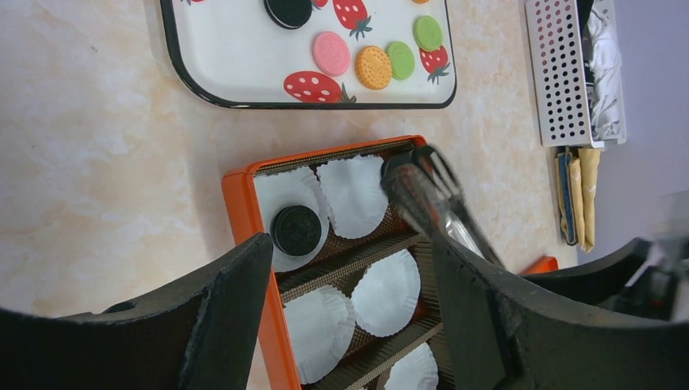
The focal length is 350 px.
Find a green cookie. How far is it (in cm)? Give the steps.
Location: (400, 54)
Endpoints: (396, 41), (407, 78)
Apparent size = √((407 - 396)² + (78 - 41)²) = 39 px
Real size ≈ 4.5 cm
Distance from the camera = focal length × real size / apparent size = 350 × 4.5 / 39 = 40.4 cm
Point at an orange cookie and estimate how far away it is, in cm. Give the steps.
Location: (374, 65)
Endpoints: (364, 49), (383, 88)
Apparent size = √((383 - 364)² + (88 - 49)²) = 43 px
Real size ≈ 4.7 cm
Distance from the camera = focal length × real size / apparent size = 350 × 4.7 / 43 = 38.3 cm
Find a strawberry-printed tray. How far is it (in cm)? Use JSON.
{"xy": [240, 57], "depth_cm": 30.8}
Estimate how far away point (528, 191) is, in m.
0.616
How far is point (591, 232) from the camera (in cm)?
64.8
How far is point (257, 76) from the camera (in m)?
0.317
